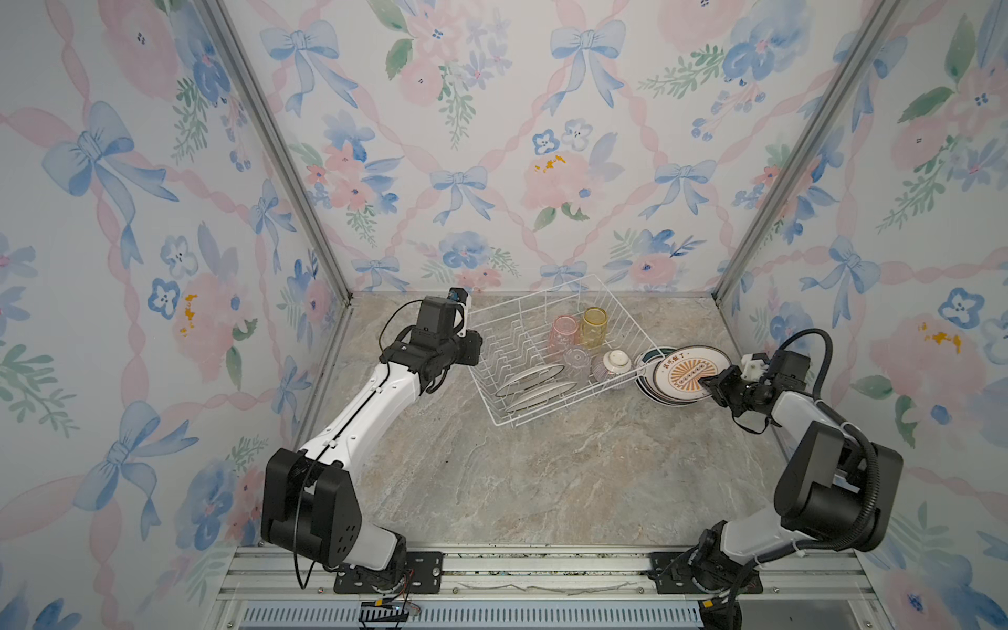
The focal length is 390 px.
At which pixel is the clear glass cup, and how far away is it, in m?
(573, 367), 0.932 m
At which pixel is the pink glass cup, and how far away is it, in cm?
(564, 340), 103.2 cm
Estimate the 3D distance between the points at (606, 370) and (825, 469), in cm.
53.4
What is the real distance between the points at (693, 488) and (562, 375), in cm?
37.9
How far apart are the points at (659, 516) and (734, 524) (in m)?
0.19
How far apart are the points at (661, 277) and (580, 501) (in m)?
0.73
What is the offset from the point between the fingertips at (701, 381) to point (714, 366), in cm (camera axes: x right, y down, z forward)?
3.5, -3.5, 0.9
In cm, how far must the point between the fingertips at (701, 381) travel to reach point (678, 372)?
6.0
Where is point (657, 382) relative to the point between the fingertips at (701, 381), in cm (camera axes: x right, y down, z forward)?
-9.0, 0.8, 4.3
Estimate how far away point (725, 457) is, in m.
0.91
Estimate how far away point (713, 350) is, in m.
0.96
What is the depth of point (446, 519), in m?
0.82
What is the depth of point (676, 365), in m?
1.00
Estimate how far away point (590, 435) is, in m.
0.94
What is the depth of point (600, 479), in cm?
87.3
